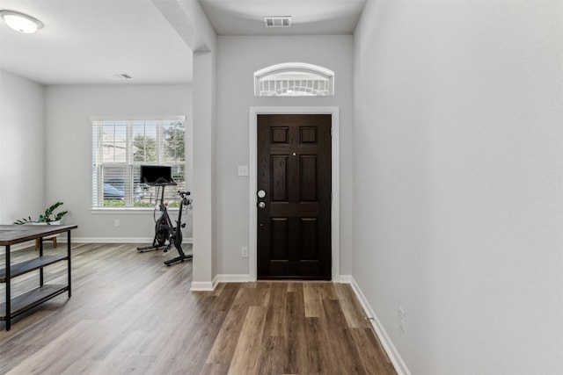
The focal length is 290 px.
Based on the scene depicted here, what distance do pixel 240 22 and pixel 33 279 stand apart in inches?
153

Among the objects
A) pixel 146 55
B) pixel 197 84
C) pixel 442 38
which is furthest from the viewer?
pixel 146 55

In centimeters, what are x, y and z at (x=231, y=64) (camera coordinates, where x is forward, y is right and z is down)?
(350, -59, -147)

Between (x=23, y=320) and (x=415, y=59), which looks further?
(x=23, y=320)

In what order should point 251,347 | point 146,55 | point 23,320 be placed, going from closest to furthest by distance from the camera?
point 251,347, point 23,320, point 146,55

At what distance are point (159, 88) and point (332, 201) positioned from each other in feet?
13.3

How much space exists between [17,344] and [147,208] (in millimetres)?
3578

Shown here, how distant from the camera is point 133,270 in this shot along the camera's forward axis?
397 cm

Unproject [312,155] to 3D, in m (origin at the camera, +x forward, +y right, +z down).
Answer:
(3.54, 0.38, -0.39)

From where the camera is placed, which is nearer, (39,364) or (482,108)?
(482,108)

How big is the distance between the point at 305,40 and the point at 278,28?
38 cm

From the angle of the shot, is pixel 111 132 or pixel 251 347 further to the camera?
pixel 111 132

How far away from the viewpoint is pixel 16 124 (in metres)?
5.04

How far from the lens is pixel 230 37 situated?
3.50 m

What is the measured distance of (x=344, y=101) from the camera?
350 centimetres

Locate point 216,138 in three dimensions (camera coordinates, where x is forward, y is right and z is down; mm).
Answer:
(3482, -765, -583)

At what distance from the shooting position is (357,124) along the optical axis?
322 cm

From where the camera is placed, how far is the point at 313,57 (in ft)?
11.5

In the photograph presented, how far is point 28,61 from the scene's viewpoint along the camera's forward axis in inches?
176

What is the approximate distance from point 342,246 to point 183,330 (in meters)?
1.97

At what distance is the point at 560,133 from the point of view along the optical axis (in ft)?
2.44

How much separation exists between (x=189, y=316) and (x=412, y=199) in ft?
7.00

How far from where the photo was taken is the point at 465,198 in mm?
1158
